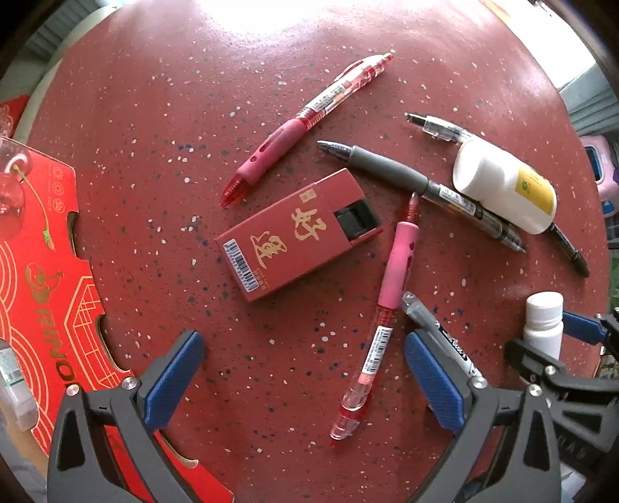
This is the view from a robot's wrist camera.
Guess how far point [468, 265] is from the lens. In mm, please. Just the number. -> 122
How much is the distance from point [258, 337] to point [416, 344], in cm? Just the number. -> 8.1
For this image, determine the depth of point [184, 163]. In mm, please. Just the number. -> 121
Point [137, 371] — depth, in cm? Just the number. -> 12.2
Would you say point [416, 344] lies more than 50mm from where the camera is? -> Yes.
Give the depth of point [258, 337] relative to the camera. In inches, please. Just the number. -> 4.8
